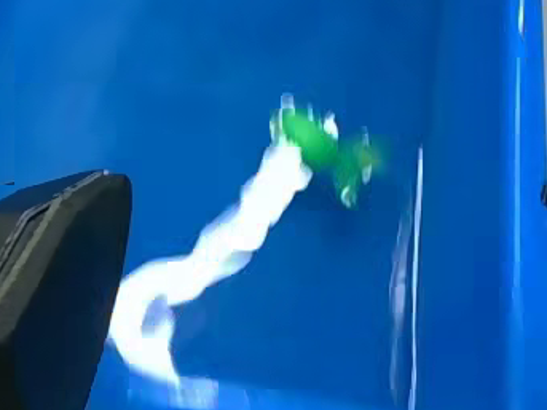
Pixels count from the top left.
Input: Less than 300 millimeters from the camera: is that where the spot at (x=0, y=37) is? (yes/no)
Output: yes
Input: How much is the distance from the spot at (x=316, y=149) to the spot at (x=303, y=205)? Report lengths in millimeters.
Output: Approximately 16 millimeters.
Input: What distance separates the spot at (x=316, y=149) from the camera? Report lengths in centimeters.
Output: 17.8 centimeters or so.
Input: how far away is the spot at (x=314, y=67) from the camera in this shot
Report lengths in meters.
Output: The camera is 0.205 meters from the spot at (x=314, y=67).
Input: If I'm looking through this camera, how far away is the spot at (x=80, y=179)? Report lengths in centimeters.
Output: The camera is 8.8 centimeters from the spot at (x=80, y=179).
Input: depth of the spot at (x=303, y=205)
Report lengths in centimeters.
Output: Estimated at 17.8 centimeters.
